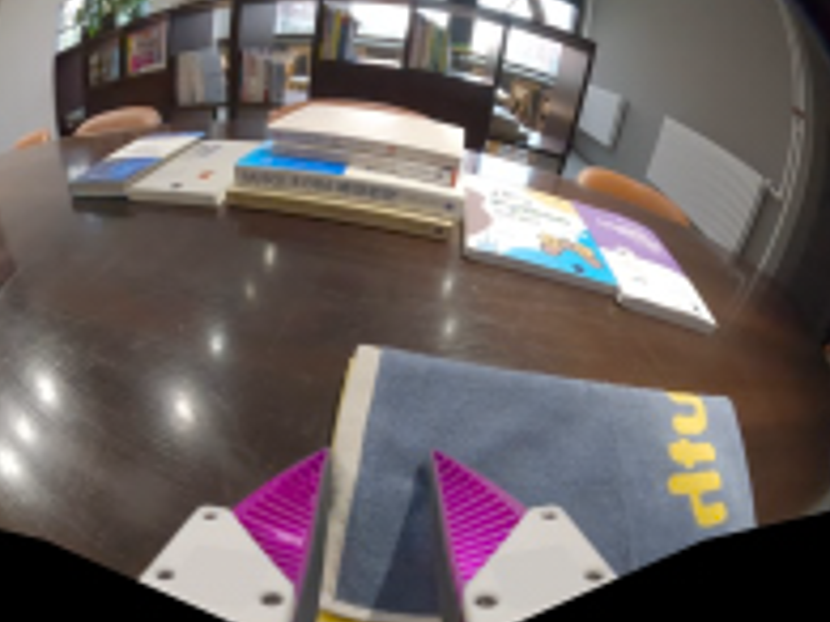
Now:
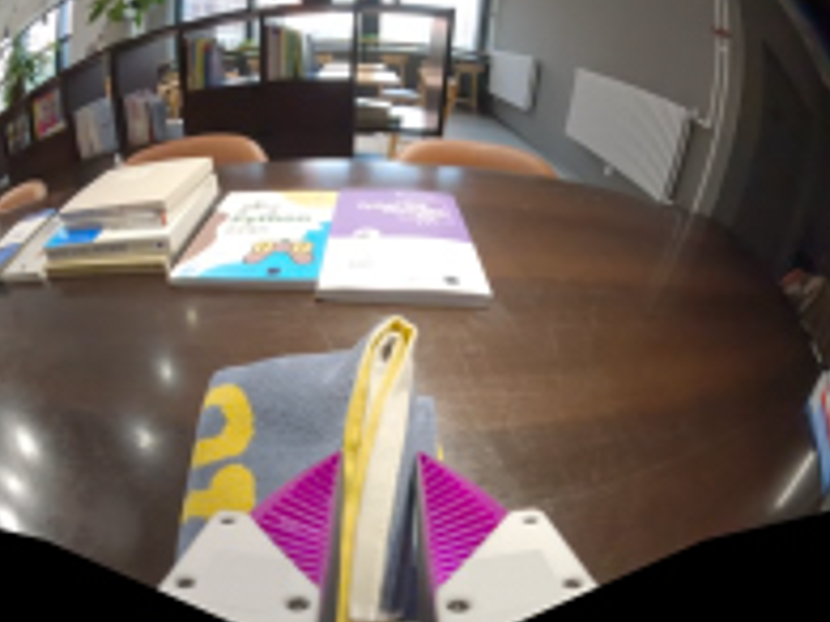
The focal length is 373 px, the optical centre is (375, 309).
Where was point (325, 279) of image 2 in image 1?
[623, 287]
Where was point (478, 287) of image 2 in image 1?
[708, 317]
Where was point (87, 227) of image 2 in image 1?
[320, 158]
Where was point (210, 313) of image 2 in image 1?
[527, 297]
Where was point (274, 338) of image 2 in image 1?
[607, 336]
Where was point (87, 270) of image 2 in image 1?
[316, 210]
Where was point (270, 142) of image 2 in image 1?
hidden
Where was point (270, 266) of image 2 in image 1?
[573, 262]
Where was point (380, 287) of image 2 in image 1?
[662, 304]
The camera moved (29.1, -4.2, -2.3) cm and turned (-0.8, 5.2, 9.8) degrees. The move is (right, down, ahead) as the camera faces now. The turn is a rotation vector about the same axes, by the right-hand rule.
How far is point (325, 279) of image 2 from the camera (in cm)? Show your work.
Same point in image 1: (623, 287)
Lens distortion: too large to triangulate
Depth by eye ≈ 39.5 cm
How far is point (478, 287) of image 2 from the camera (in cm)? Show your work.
Same point in image 1: (708, 317)
Lens distortion: too large to triangulate
Depth by eye ≈ 39.4 cm
